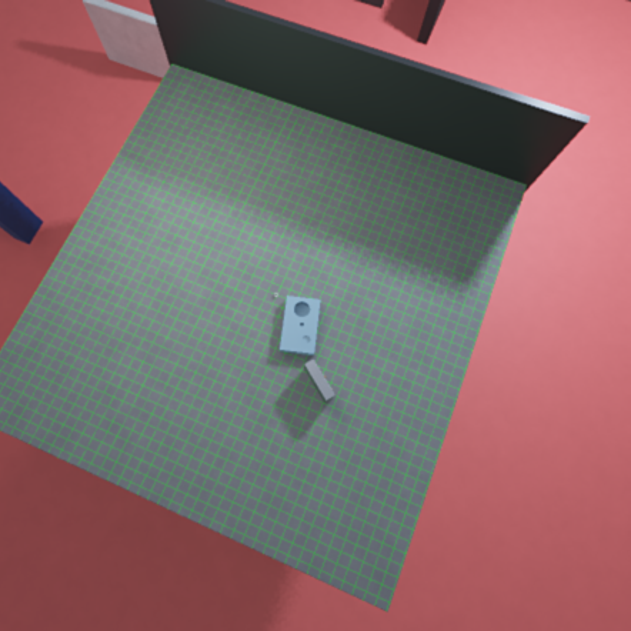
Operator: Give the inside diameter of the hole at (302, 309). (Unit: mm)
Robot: 45 millimeters.
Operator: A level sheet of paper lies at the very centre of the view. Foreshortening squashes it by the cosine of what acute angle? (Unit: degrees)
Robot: 18 deg.
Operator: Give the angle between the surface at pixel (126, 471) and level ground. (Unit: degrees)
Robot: 0 deg.
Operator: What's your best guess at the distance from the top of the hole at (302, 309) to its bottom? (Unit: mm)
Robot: 21 millimeters.
